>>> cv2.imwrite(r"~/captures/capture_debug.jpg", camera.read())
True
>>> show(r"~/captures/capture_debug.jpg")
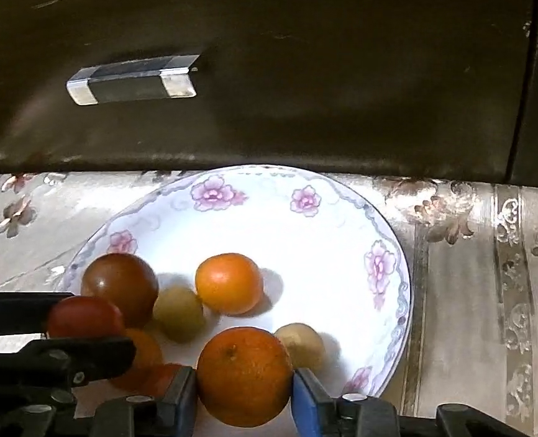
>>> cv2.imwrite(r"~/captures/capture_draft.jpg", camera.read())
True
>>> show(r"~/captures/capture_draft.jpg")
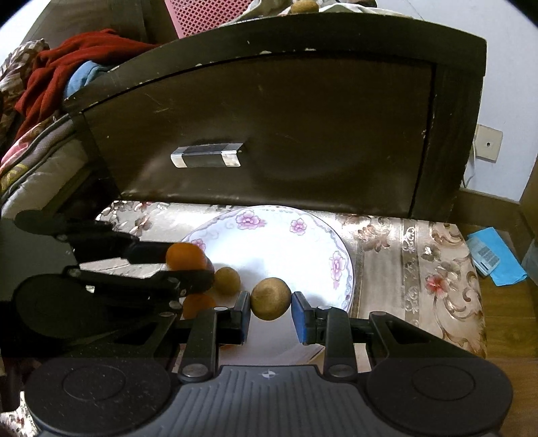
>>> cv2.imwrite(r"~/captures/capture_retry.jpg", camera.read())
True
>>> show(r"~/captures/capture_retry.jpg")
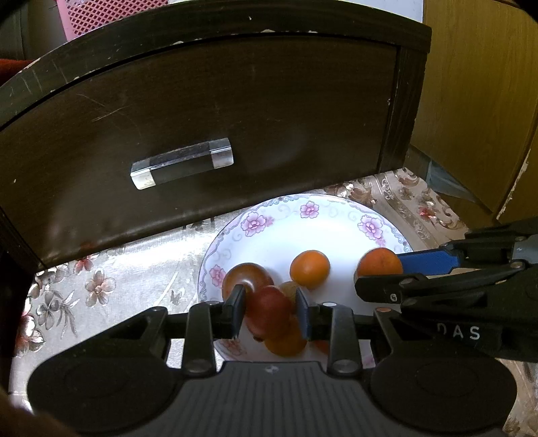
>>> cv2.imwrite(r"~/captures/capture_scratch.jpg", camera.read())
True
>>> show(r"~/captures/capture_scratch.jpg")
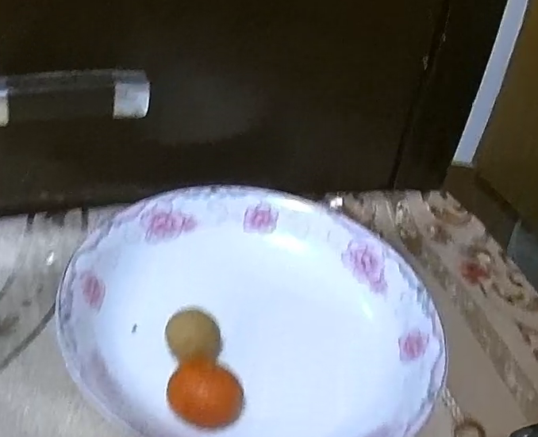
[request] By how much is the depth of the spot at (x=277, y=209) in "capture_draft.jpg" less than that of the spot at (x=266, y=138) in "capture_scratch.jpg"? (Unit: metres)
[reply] 0.101 meters
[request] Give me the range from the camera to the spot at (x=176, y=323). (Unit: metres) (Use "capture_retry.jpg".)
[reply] 0.094 meters
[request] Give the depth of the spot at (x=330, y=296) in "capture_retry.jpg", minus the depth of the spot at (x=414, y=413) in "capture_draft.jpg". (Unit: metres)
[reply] 0.167 meters
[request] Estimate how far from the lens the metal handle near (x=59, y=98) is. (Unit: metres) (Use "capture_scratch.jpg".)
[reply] 0.279 meters
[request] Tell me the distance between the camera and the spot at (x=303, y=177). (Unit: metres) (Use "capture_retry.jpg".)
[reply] 0.269 meters
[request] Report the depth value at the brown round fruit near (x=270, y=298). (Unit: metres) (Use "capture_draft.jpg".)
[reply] 0.133 meters
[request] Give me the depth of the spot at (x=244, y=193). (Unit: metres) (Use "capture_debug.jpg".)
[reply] 0.271 meters
